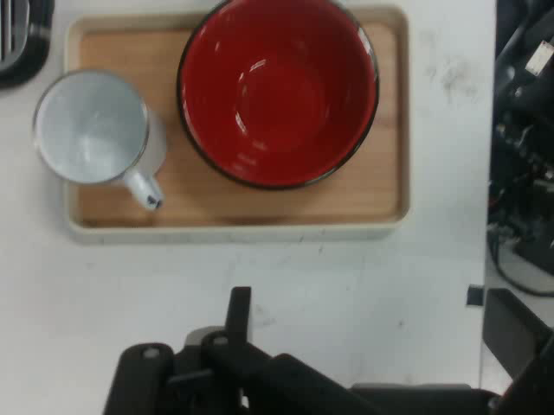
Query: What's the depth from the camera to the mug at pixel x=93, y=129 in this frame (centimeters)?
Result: about 41.0cm
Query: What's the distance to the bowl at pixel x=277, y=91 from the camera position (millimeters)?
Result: about 464mm
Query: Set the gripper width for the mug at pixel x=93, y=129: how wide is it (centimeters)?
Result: about 10.4cm
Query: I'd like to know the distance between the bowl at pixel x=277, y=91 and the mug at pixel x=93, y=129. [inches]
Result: about 6.3in
